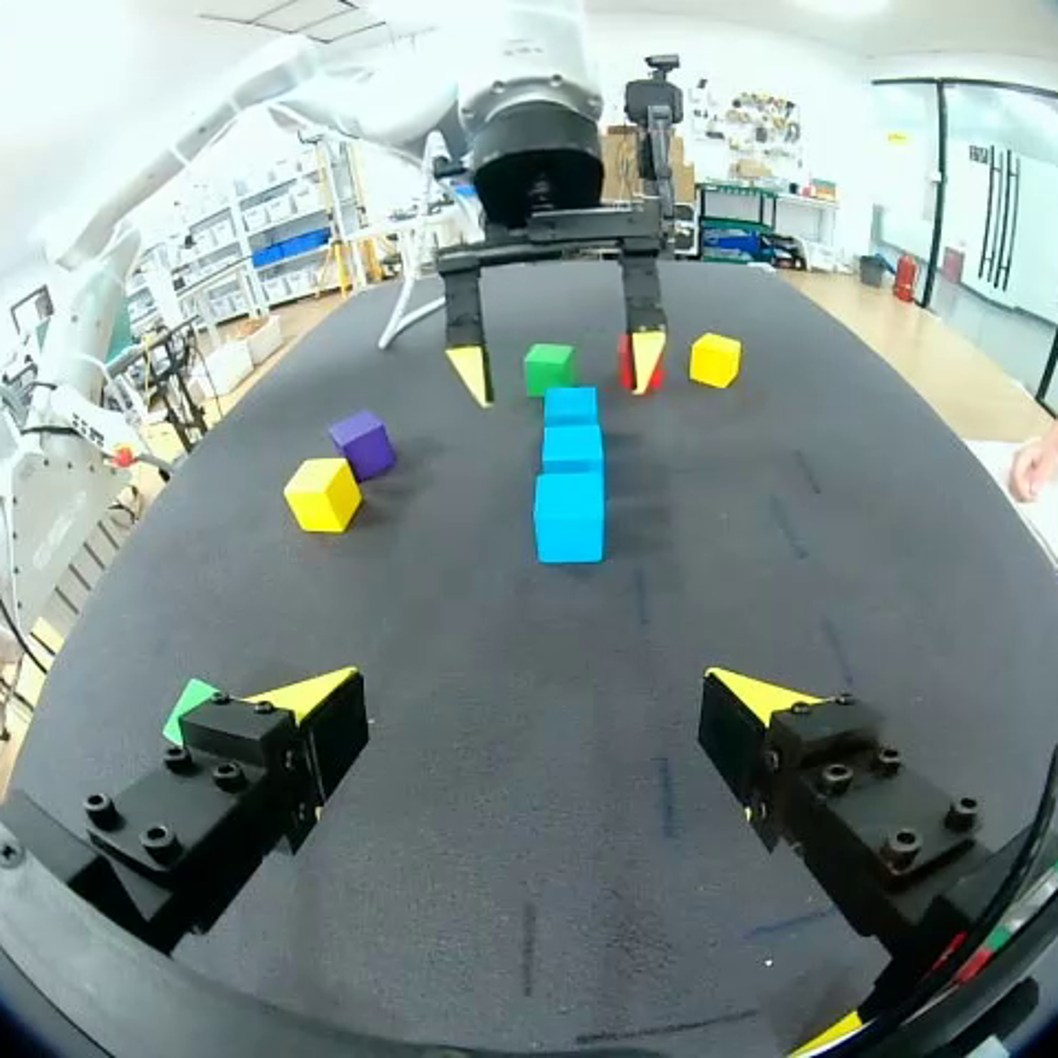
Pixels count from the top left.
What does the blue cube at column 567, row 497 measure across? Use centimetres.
About 2.9 centimetres, judging by the image.
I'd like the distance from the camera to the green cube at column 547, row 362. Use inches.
12.4 inches or so.
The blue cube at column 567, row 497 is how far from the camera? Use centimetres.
Roughly 20.6 centimetres from the viewpoint.
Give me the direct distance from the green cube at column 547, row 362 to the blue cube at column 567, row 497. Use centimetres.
I get 14.7 centimetres.
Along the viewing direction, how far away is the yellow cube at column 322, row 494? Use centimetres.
Maybe 22.6 centimetres.
